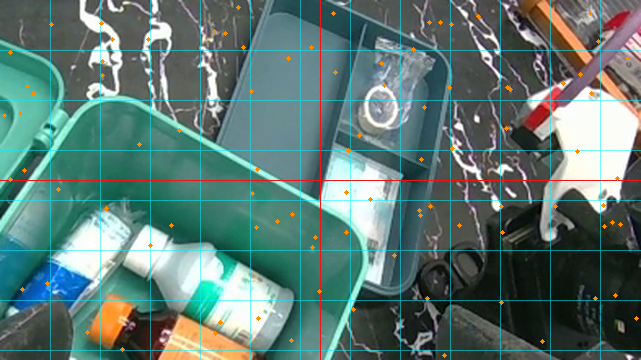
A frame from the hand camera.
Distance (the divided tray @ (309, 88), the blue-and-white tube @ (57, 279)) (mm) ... 244
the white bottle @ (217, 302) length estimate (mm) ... 100
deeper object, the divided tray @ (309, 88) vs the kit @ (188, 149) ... divided tray
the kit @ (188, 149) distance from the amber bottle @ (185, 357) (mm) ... 114
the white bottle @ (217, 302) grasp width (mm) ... 42
